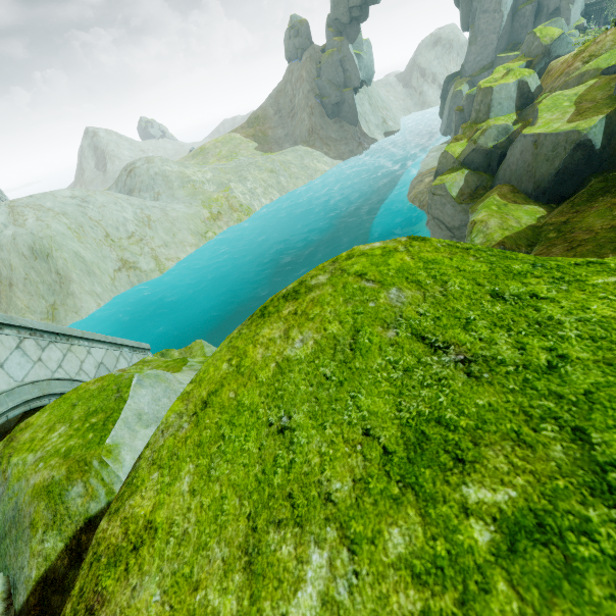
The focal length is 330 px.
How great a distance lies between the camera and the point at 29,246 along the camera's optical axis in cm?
2509

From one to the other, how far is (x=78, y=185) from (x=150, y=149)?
59.1 feet

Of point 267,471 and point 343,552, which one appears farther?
point 267,471

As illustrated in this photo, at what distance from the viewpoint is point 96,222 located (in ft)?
93.2

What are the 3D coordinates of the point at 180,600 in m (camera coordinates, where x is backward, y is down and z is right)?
(-0.87, 0.77, -0.34)

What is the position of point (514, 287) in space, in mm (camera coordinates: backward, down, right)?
(-1118, -73, 717)

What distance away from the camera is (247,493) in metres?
0.99

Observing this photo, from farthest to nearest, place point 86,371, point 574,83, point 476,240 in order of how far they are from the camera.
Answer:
point 574,83 → point 476,240 → point 86,371

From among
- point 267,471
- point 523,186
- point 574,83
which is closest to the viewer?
point 267,471

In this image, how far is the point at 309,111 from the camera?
164ft

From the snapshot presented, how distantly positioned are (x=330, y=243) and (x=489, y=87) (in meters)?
21.7

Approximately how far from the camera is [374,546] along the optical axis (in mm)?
696

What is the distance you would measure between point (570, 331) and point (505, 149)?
20270 mm

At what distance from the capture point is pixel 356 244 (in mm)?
37953

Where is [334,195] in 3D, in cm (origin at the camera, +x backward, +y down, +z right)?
(-4265, -1478, 345)

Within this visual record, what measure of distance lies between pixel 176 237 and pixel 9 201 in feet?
40.8

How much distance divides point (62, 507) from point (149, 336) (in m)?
25.0

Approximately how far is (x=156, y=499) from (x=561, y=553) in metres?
1.12

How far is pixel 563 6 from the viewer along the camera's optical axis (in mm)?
35676

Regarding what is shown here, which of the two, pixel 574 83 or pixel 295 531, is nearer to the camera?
pixel 295 531

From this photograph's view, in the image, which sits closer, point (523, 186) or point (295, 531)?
point (295, 531)

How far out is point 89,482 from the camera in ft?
10.7

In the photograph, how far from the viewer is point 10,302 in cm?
2553
